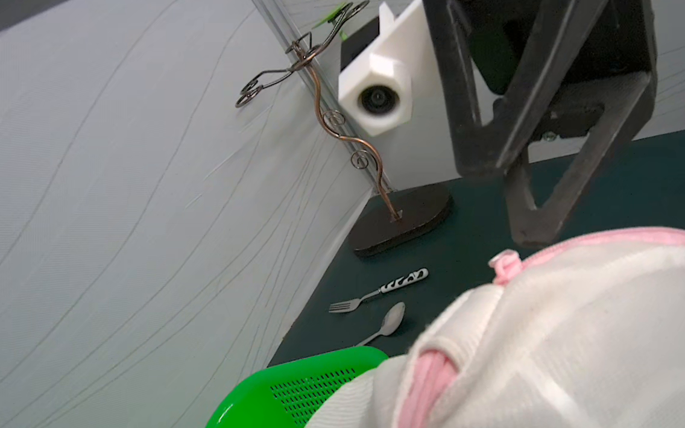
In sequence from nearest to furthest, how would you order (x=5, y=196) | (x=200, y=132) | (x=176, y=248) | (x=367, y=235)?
(x=5, y=196) < (x=176, y=248) < (x=200, y=132) < (x=367, y=235)

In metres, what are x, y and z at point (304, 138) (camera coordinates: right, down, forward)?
(-0.068, -0.142, 0.861)

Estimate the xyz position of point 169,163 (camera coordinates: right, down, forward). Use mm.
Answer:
(-250, -69, 666)

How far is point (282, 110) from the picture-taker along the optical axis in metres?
0.829

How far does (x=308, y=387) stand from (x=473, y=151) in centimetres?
42.7

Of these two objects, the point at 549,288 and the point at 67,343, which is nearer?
the point at 549,288

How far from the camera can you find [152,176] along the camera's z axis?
0.648 meters

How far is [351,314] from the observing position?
662 mm

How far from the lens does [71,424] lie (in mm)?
539

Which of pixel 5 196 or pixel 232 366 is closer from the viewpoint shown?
pixel 5 196

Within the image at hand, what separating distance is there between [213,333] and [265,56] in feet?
1.567

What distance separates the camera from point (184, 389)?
63.3cm

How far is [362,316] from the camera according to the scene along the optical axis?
0.638m

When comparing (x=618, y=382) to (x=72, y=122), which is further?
(x=72, y=122)

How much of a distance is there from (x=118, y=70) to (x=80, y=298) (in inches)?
11.61

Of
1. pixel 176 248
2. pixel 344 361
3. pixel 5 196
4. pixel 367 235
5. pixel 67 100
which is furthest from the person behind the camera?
pixel 367 235

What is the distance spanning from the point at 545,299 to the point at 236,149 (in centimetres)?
69.8

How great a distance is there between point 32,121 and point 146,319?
0.264 meters

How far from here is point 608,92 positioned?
0.144m

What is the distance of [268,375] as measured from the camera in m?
0.511

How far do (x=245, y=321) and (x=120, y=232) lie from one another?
0.743ft

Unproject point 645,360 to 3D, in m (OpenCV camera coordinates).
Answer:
(0.082, 0.037, 0.096)

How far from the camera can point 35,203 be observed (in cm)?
55.1
